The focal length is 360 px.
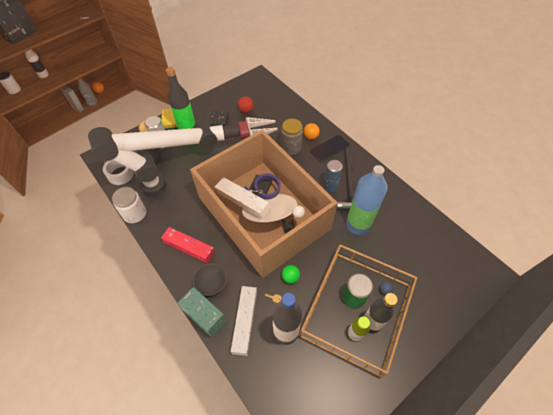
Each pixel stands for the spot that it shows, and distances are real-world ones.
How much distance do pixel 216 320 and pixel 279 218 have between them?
36.6cm

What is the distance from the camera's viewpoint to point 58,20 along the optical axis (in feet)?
7.08

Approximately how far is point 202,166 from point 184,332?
91.0 centimetres

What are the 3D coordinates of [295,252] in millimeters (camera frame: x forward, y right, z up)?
(1223, 65, -153)

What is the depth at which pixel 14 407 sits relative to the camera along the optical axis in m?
1.57

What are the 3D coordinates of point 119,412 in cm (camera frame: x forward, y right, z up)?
(155.6, -67.0, -87.6)

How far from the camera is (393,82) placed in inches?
106.42

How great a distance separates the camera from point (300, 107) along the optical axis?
1.62 metres

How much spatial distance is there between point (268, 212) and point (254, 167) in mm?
265

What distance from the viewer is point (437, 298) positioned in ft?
3.78

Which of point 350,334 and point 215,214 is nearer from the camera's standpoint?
point 350,334

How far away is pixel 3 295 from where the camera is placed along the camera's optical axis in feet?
6.01

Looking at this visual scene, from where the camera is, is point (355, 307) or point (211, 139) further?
point (211, 139)

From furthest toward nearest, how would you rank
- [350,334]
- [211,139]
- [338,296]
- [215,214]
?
[211,139]
[215,214]
[338,296]
[350,334]

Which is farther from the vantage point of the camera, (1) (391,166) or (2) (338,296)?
(1) (391,166)

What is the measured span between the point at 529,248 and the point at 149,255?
1.95m

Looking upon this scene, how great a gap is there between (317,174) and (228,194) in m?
0.38

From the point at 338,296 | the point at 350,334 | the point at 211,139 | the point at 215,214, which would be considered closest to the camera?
the point at 350,334

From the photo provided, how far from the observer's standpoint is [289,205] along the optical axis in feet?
4.10

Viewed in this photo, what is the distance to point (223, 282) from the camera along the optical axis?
1.16m

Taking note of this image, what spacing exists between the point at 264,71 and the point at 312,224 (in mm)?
960

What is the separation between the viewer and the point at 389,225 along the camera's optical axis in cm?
129.4

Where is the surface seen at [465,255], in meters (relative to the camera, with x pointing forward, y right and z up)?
(1.231, 0.640, -0.163)
